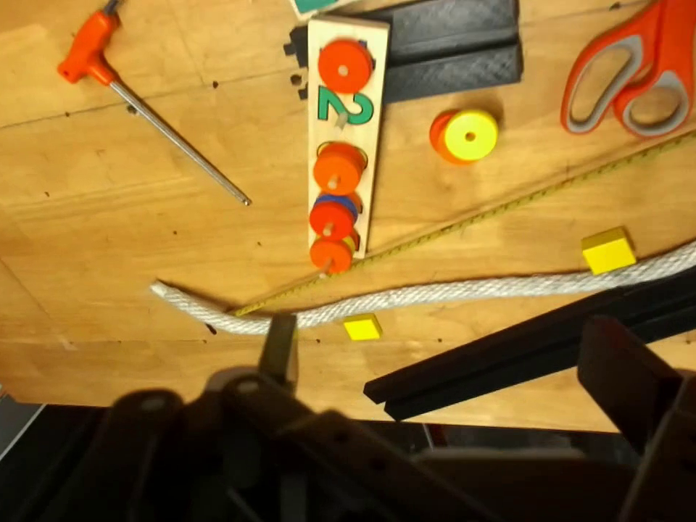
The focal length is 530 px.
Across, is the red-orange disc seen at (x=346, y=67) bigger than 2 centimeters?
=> yes
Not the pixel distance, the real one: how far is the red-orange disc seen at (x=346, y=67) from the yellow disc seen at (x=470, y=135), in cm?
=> 10.1 centimeters
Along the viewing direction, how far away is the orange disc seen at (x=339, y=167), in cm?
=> 40.0 centimeters
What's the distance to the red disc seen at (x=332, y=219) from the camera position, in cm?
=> 42.5 centimeters
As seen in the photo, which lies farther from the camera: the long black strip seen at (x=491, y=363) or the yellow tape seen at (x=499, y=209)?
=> the long black strip
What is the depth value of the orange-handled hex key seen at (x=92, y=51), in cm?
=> 41.9 centimeters
